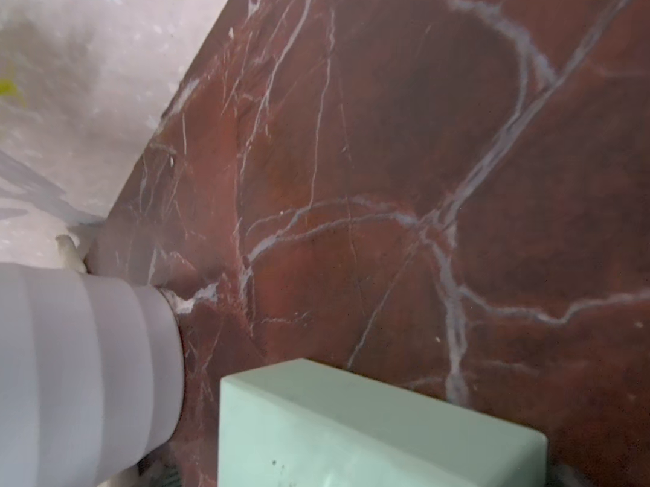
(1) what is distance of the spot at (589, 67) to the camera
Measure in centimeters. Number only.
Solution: 9.0
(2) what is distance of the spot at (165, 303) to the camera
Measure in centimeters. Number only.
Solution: 24.1
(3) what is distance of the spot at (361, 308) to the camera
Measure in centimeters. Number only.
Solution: 14.0
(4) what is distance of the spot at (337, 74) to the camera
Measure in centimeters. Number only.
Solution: 14.9
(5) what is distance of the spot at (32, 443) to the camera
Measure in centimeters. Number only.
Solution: 17.0
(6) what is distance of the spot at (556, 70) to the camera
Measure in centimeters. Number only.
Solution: 9.5
